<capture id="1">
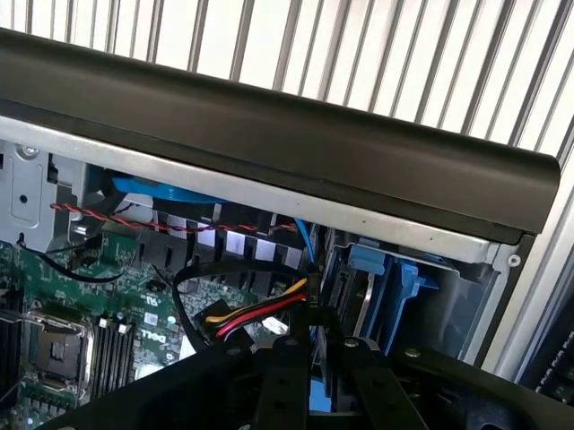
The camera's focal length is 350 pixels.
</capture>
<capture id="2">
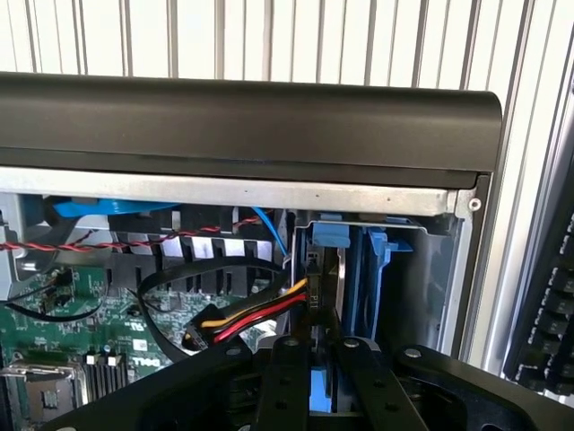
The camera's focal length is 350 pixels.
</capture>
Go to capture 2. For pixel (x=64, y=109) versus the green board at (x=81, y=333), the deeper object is the green board at (x=81, y=333).
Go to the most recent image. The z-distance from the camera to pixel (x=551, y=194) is 12.1 inches.
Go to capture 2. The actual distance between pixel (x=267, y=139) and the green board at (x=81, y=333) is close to 12.3 inches.
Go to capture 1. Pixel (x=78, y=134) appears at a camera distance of 6.3 inches.
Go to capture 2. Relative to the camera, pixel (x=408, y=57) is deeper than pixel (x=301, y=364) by 7.7 inches.
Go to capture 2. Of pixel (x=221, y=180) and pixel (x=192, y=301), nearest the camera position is pixel (x=221, y=180).
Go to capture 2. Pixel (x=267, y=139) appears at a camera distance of 5.4 inches.
